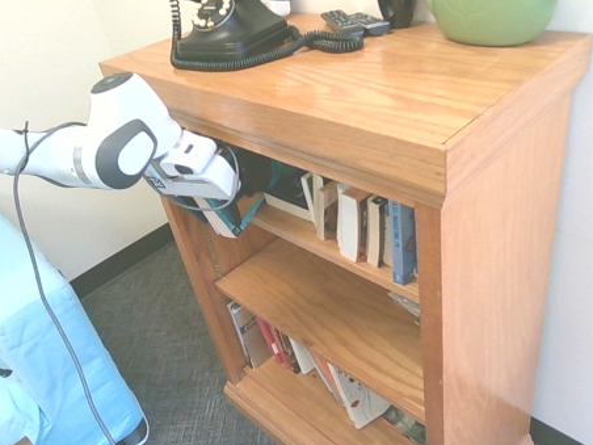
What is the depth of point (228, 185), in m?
0.858
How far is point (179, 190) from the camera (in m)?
0.927
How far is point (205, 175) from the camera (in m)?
0.831
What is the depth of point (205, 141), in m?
0.845
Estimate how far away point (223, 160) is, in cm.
85.2
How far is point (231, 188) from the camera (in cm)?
86.3
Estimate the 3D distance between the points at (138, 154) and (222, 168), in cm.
14.4
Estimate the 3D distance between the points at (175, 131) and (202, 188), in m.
0.110
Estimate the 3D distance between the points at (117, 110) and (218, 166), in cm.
17.8
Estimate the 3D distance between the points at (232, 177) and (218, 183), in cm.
3.3
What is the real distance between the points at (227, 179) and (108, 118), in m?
0.208
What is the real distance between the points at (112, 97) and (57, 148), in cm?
11.7
